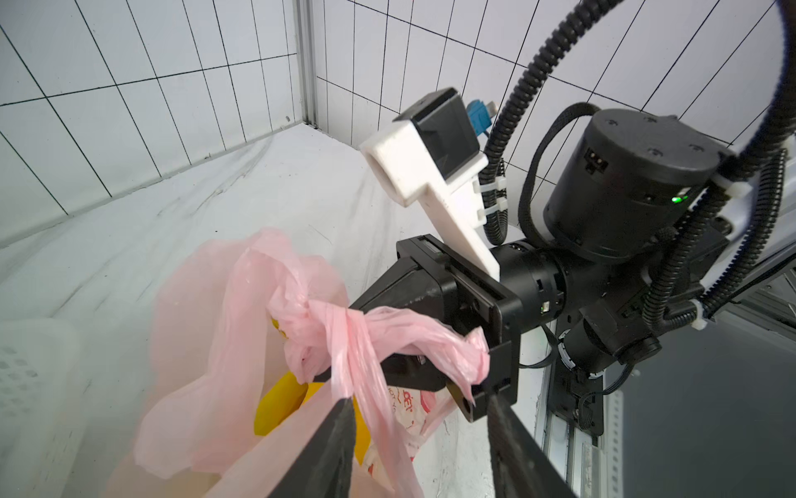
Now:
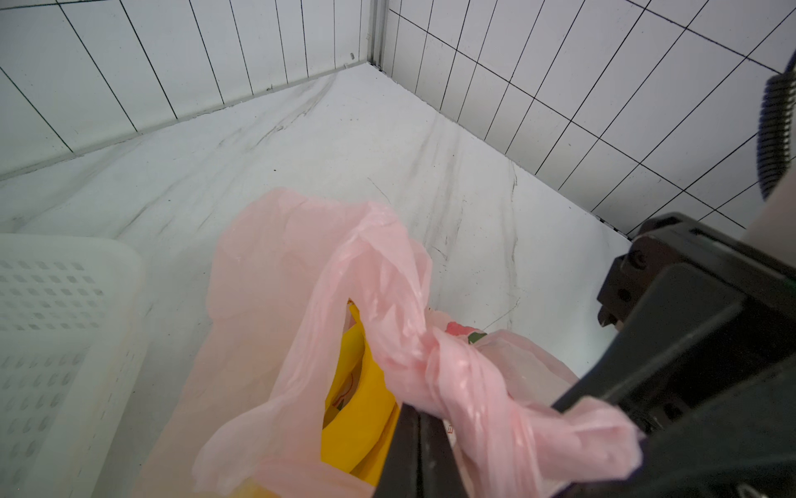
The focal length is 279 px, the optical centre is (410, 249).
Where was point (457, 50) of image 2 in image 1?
[380, 105]
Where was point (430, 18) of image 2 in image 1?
[354, 80]
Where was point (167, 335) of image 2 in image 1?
[109, 408]
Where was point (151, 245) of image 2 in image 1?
[88, 322]
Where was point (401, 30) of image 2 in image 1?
[330, 93]
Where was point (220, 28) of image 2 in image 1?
[153, 111]
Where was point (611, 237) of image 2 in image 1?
hidden
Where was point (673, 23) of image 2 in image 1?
hidden
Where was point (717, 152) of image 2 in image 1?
hidden
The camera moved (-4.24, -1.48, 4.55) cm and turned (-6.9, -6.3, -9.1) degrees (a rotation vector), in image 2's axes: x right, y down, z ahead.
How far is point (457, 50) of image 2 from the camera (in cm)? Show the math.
Match in image 1: (380, 105)
Lens distortion: small, but non-square pixels can throw off triangulation
Estimated depth: about 58.9 cm
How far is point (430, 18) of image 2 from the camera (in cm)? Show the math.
Match in image 1: (354, 80)
Lens distortion: small, but non-square pixels can throw off triangulation
Estimated depth: about 58.8 cm
